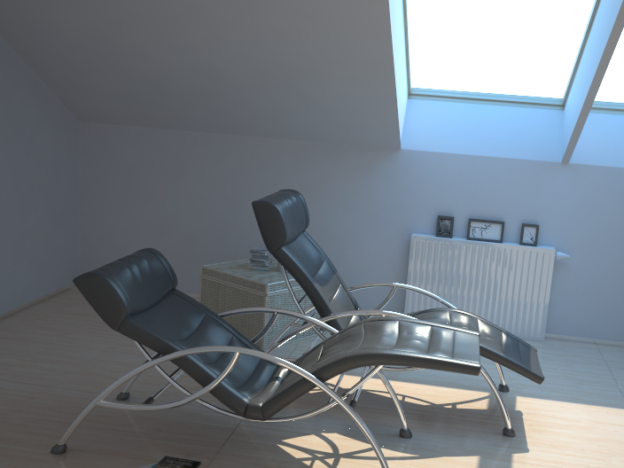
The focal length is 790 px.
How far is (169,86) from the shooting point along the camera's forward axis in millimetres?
6229

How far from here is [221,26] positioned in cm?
528

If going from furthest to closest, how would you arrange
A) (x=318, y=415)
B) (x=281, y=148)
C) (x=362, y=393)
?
(x=281, y=148)
(x=362, y=393)
(x=318, y=415)

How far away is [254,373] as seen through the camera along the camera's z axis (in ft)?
14.1

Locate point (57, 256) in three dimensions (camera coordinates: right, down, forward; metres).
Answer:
(-2.22, 0.20, 7.00)

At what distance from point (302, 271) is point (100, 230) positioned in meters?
3.19

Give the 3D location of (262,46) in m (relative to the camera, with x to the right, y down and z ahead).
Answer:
(-0.33, -1.28, 5.44)

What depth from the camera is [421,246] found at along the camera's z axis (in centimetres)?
661

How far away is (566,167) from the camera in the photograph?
21.0 ft

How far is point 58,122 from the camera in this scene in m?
6.82

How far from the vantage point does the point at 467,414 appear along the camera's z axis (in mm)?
4854

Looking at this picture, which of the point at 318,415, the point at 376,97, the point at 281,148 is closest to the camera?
the point at 318,415

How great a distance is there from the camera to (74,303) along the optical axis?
6803 millimetres

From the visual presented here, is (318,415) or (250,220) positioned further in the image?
(250,220)

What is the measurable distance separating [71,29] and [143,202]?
75.6 inches

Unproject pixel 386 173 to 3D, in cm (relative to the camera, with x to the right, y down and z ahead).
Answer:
(64, -52, 670)

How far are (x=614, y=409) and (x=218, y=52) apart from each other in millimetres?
3646

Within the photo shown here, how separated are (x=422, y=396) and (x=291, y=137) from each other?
2.68 meters

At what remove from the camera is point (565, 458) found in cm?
430

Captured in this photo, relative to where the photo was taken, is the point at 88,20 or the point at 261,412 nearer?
the point at 261,412

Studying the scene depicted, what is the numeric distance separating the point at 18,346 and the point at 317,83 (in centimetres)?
284

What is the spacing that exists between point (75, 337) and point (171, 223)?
1.59 meters

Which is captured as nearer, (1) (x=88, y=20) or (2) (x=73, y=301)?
(1) (x=88, y=20)
